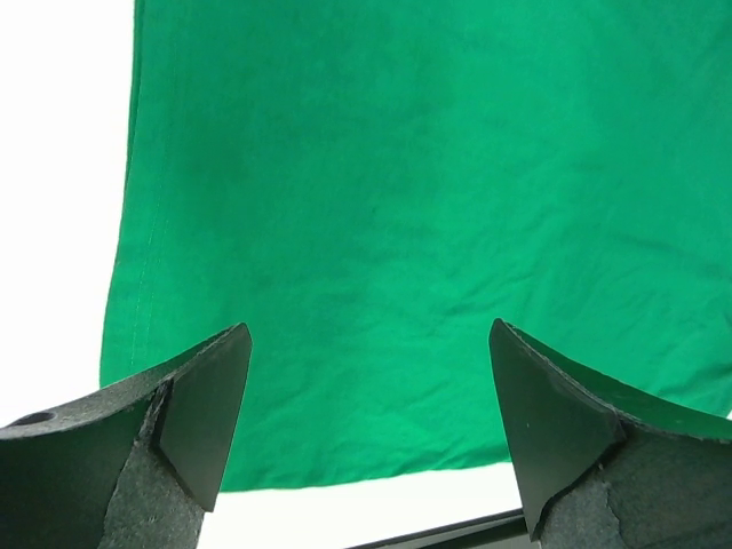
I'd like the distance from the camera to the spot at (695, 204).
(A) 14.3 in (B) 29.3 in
A
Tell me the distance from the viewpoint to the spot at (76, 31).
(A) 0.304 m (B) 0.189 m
B
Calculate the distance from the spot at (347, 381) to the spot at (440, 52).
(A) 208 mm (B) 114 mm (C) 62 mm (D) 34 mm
A
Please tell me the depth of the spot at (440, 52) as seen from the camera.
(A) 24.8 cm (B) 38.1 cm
A
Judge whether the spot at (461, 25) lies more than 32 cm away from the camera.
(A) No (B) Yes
A
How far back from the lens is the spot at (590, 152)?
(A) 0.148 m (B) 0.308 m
B
